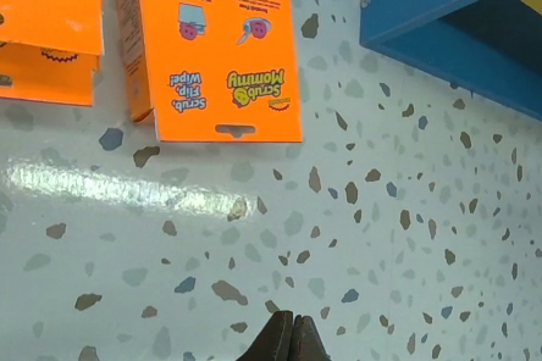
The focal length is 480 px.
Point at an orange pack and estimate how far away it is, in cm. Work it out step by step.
Pixel: (204, 10)
Endpoints: (123, 51), (292, 36)
Size in pixels = sqrt((292 - 123)^2 + (51 - 36)^2) = 170 px
True size ≈ 10.8 cm
Distance from the camera = focal length * true size / size in pixels = 480 * 10.8 / 170 = 30.5 cm
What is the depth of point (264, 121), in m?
0.31
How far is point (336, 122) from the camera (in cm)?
39.8
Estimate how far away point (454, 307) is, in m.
0.50
